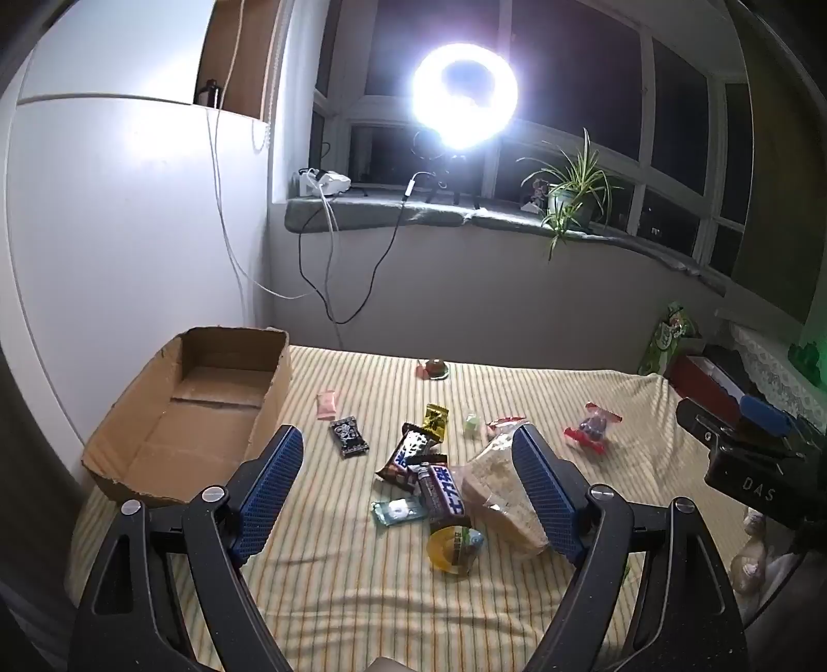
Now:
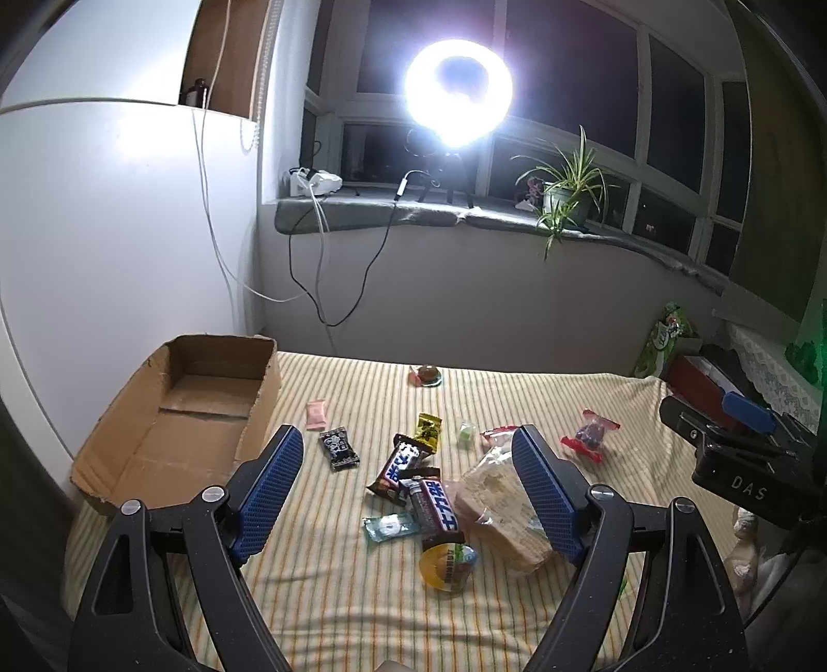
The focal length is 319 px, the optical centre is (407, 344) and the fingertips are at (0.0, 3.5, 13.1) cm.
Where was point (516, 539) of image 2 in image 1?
[521, 522]
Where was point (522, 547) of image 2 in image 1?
[527, 529]
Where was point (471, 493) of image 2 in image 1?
[477, 478]
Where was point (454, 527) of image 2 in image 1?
[461, 511]
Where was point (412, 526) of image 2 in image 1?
[420, 510]
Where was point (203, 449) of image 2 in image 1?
[215, 437]
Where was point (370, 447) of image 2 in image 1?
[379, 435]
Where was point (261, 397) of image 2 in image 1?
[273, 387]
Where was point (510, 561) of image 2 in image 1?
[516, 544]
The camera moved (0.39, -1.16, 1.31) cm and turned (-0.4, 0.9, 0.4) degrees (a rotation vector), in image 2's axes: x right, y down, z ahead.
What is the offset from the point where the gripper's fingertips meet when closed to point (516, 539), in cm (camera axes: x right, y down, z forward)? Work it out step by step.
Match in image 1: (521, 522)
Lens distortion: too large to triangulate
Depth by eye ≈ 20.4 cm
Right of the camera ≈ 8.5 cm
Down from the camera ≈ 15.2 cm
Offset = (right, down, depth) - fingertips = (8.5, 15.2, 20.4) - (0.0, 3.5, 13.1) = (8.5, 11.7, 7.3) cm
Between the fingers? no
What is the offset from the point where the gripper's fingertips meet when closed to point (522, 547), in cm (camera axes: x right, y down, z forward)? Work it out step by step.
Match in image 1: (527, 529)
Lens distortion: too large to triangulate
Depth by eye ≈ 19.8 cm
Right of the camera ≈ 8.9 cm
Down from the camera ≈ 15.7 cm
Offset = (right, down, depth) - fingertips = (8.9, 15.7, 19.8) - (0.0, 3.5, 13.1) = (8.9, 12.2, 6.7) cm
Between the fingers? no
